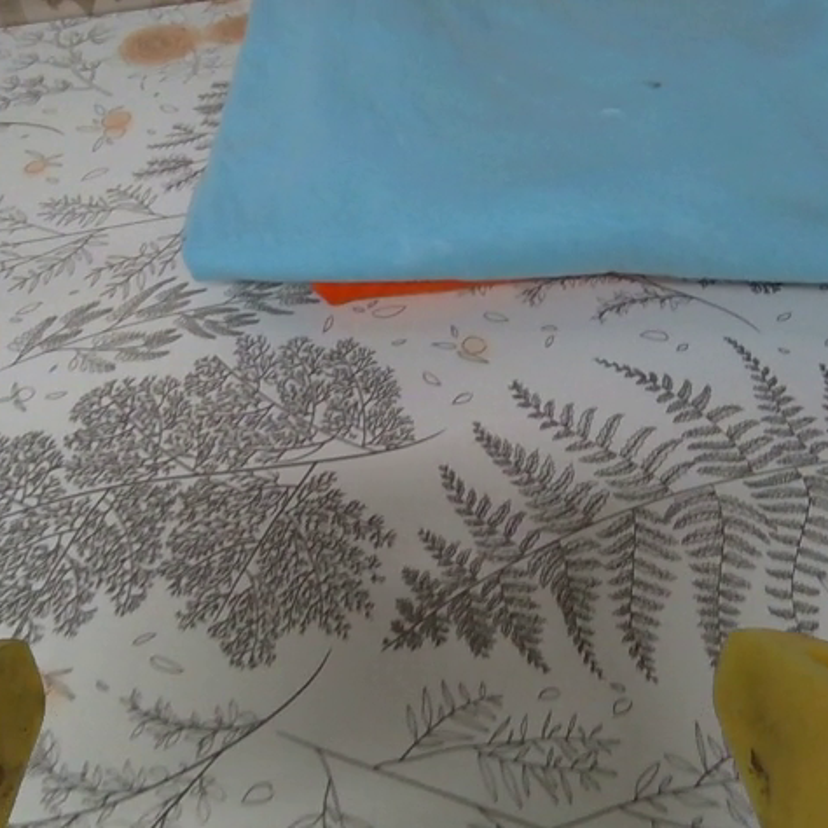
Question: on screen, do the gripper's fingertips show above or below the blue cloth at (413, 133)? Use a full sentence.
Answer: The gripper's fingertips appear below the blue cloth at (413, 133) in the image.

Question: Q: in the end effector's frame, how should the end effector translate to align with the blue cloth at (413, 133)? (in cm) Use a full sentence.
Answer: The planar move that aligns the end effector with the blue cloth is 1.4 cm to the right and 5.9 cm up.

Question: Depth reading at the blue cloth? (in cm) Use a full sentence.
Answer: The blue cloth appears at a camera distance of 22.2 cm.

